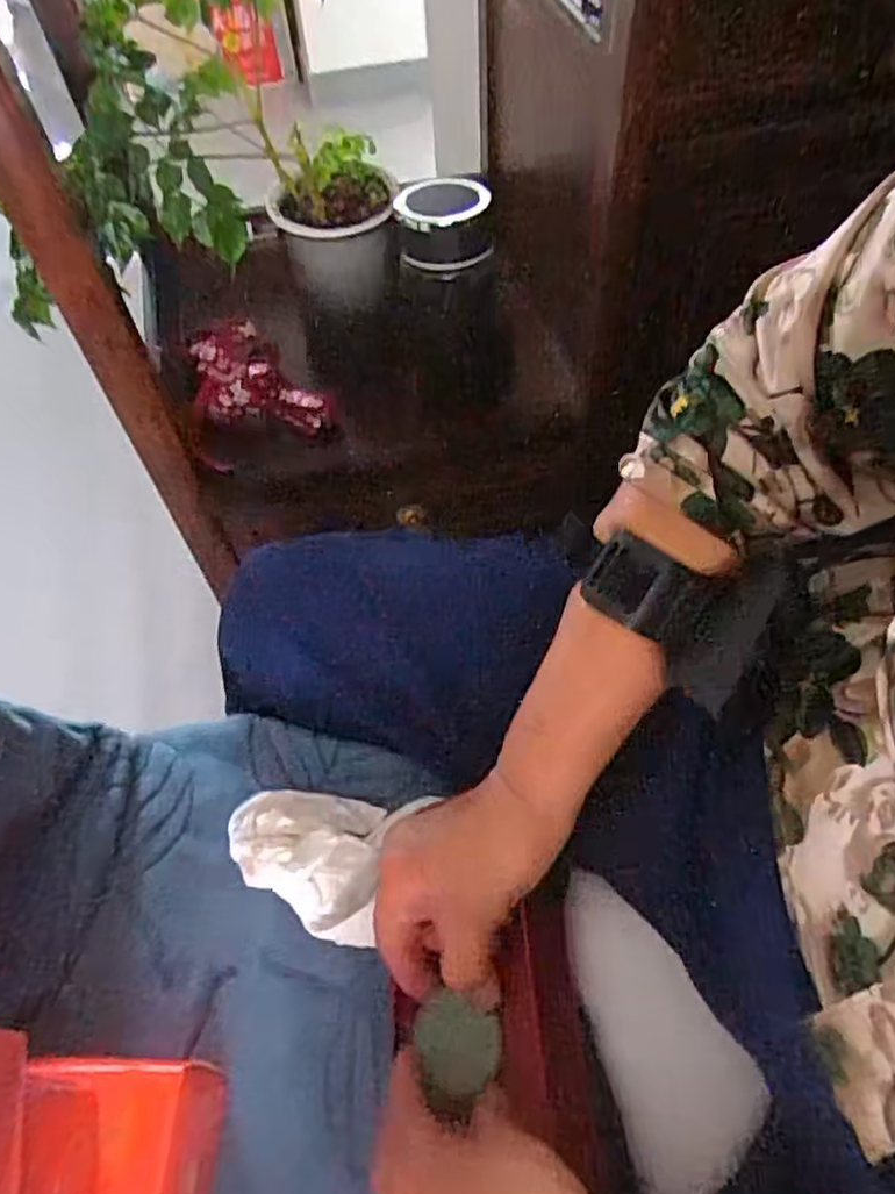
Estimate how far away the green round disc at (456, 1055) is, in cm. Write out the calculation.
Opposite edges: (451, 990), (451, 1123)
Actual size ≈ 6.3 cm
Size in pixels = 1123 - 990 = 133 px
Focal length ≈ 770 px
Distance = focal length * actual size / size in pixels = 770 * 6.3 / 133 = 36.5 cm
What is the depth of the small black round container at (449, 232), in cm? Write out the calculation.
Opposite edges: (443, 176), (442, 277)
Actual size ≈ 8.1 cm
Size in pixels = sqrt((443 - 442)^2 + (277 - 176)^2) = 101 px
Distance = focal length * actual size / size in pixels = 770 * 8.1 / 101 = 61.8 cm
